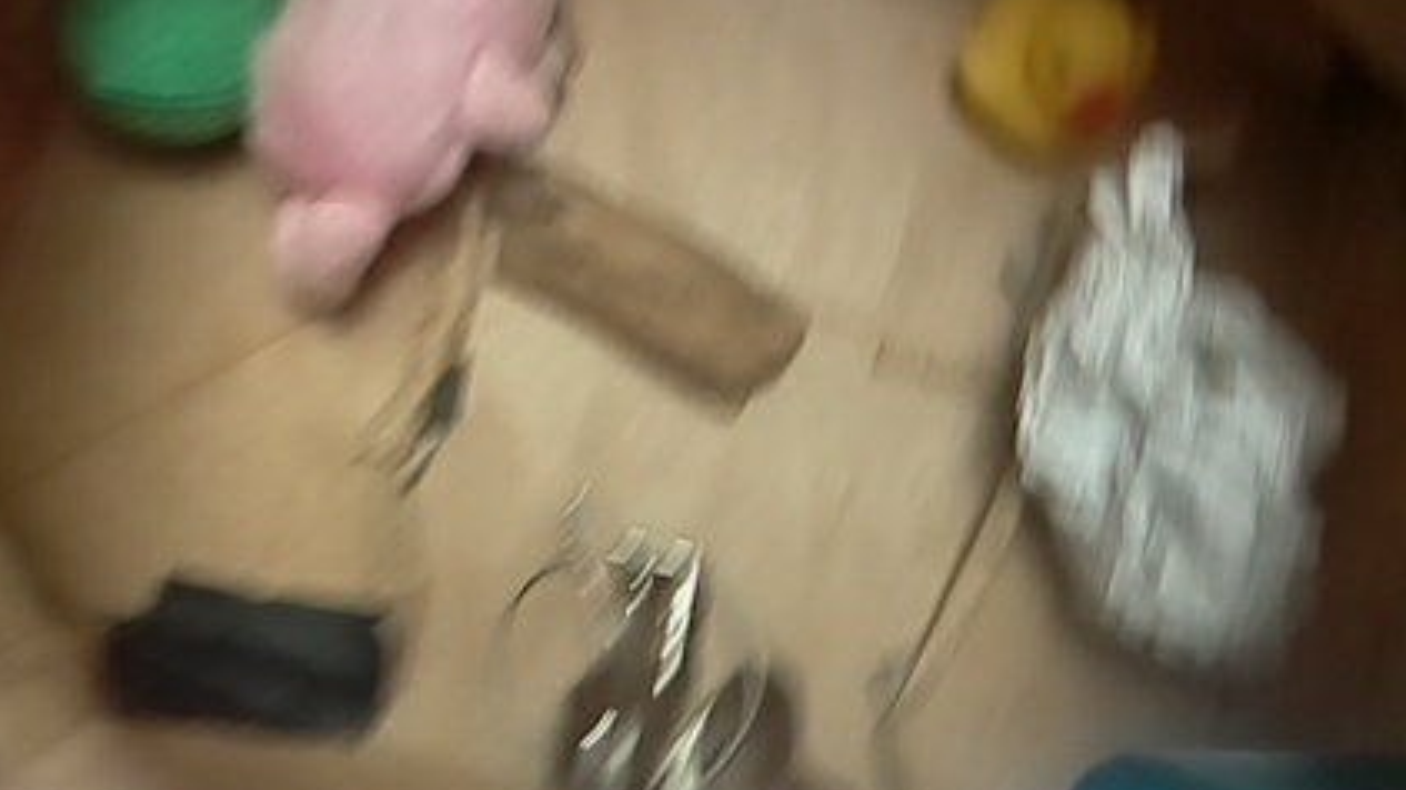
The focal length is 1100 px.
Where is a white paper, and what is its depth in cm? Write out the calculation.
Pixel: (1174, 448)
Edges: (1069, 270), (1291, 627)
Apparent size = sqrt((1291 - 1069)**2 + (627 - 270)**2) = 420 px
Physical size ~ 6.6 cm
Distance from the camera = focal length * physical size / apparent size = 1100 * 6.6 / 420 = 17.3 cm
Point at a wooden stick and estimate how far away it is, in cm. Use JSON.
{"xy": [644, 285], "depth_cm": 19.9}
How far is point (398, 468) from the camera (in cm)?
21.1
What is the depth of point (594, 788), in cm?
20.9
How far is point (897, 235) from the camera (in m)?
0.213
